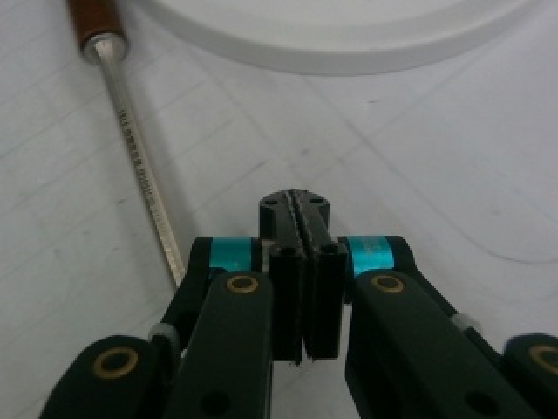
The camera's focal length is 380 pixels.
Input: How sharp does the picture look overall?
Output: It looks somewhat soft and grainy, with fine details not very crisp.
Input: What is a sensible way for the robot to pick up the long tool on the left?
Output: Open the fingers, line them up across the narrow shaft or the handle, and close firmly enough that it doesn't roll or twist.
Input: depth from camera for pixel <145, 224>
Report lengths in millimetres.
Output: 120
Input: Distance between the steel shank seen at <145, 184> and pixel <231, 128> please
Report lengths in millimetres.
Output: 35
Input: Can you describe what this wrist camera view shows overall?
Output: A black gripper with teal bands and closed fingers reaches in from the bottom over a pale surface marked with faint lines. On the left lies a tool with a brown handle and a thin metal shaft with lettering on it. Part of a white object with a rounded edge shows at the top.
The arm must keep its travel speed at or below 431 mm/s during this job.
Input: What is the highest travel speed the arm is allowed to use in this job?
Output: The arm may travel at up to 431 mm/s.
